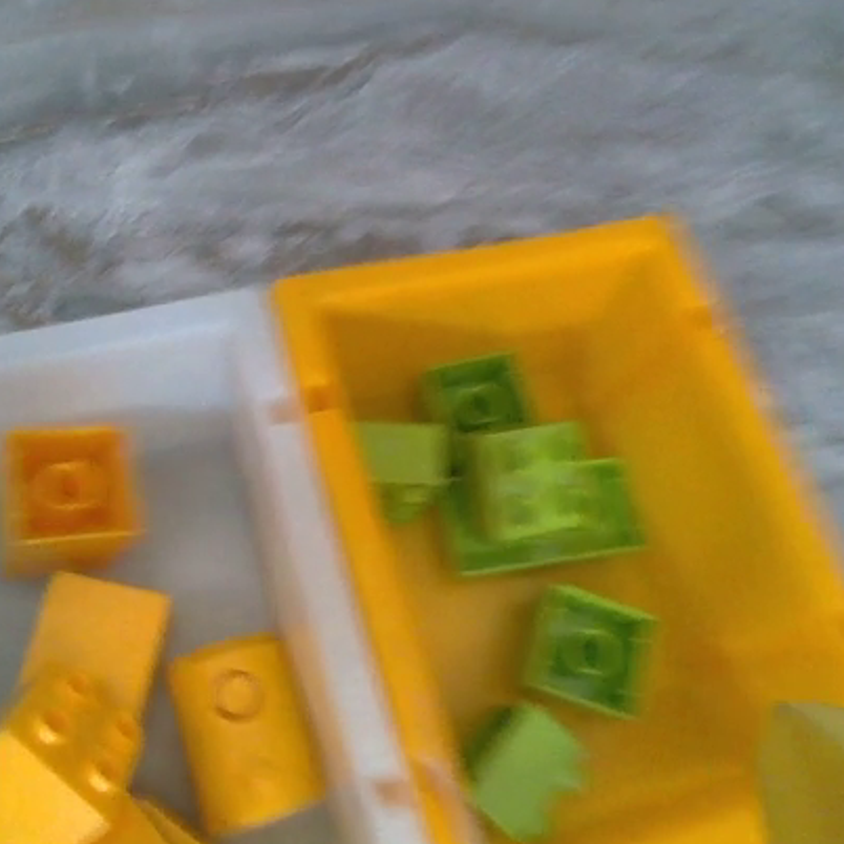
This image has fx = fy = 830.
Query: To set a cup at the far right of the pair in the image, next to which object should it go, the lime green lego @ x=591, y=643 or the lime green flat-lying brick @ x=406, y=458?
Result: The lime green lego.
Query: If the arm picks up the orange-yellow brick @ x=59, y=758 and sets it down on the lime green lego @ x=591, y=643, is its sideways motion in the image rightward?
Result: Yes.
Query: A scanner reads this picture one horizontal line at a time, beginning with the top line. Which of the lime green lego @ x=591, y=643 or the lime green flat-lying brick @ x=406, y=458 does it reach first?
Result: The lime green flat-lying brick.
Query: Would the orange-yellow container @ x=605, y=313 get closer to the centre if the camera's view shifted right?
Result: Yes.
Query: Which way, right or left in the image, would the lime green flat-lying brick @ x=406, y=458 be shoved if the orange-yellow brick @ x=59, y=758 were pushed straight into it?
Result: Right.
